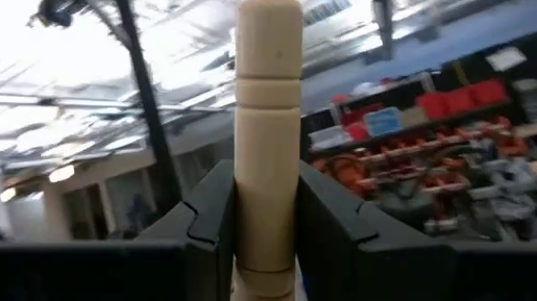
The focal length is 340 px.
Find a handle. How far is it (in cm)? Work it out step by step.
Location: (266, 124)
Edge pixels: (234, 147), (300, 149)
Apparent size = √((300 - 234)² + (149 - 147)²) = 66 px
Actual size ≈ 1.7 cm
Depth = focal length × actual size / apparent size = 340 × 1.7 / 66 = 8.8 cm
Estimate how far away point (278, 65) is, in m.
0.08
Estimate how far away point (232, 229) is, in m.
0.08
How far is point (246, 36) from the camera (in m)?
0.08
